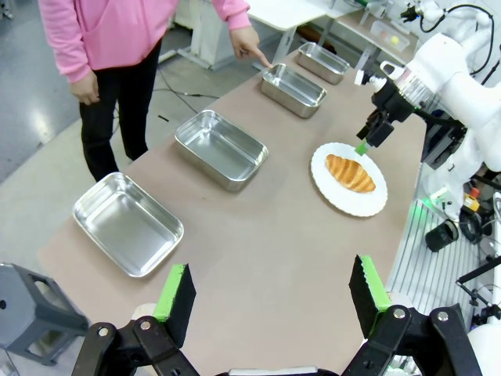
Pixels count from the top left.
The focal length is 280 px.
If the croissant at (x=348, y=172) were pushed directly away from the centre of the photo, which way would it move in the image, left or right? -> right
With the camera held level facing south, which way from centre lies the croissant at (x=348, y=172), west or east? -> west
